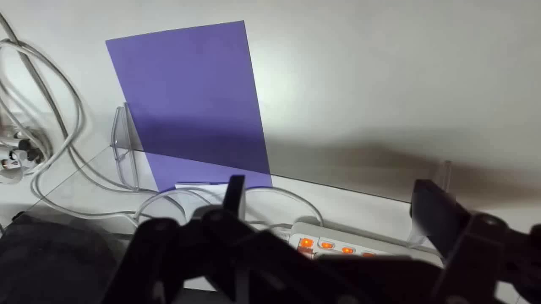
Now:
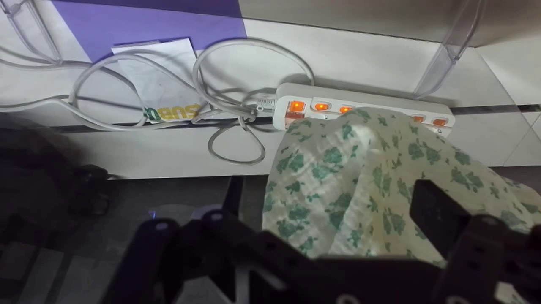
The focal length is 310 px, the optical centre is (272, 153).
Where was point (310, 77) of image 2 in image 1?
[319, 219]
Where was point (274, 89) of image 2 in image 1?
[291, 225]
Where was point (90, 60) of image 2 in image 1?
[158, 190]
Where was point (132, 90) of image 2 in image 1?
[182, 214]
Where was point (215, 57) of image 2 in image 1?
[247, 198]
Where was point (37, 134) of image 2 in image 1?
[101, 238]
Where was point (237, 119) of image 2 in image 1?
hidden
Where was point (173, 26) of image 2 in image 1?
[221, 175]
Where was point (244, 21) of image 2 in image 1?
[271, 176]
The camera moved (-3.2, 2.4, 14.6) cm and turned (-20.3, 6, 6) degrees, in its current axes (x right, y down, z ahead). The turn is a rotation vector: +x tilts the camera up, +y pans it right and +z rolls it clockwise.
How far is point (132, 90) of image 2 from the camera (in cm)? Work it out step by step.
In image 1: (182, 214)
Lens distortion: small
Without the rotation = (182, 214) rotated by (20.3, -6, -6) degrees = (148, 114)
Parallax in y = 114 − 90 = 24 px
Pixels from centre = 114 − 153 = -39 px
Depth = (focal length × move down − pixels from centre × move ahead) / parallax = (310 × 2.4 − (-39) × 14.6) / 24 = (744 − (-569.4)) / 24 = 1313.4 / 24 = 54.7 cm
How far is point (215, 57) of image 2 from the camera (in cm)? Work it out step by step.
In image 1: (247, 198)
Lens distortion: small
Without the rotation = (247, 198) rotated by (20.3, -6, -6) degrees = (212, 91)
Parallax in y = 91 − 57 = 34 px
Pixels from centre = 91 − 153 = -62 px
Depth = (focal length × move down − pixels from centre × move ahead) / parallax = (310 × 2.4 − (-62) × 14.6) / 34 = (744 − (-905.2)) / 34 = 1649.2 / 34 = 48.5 cm
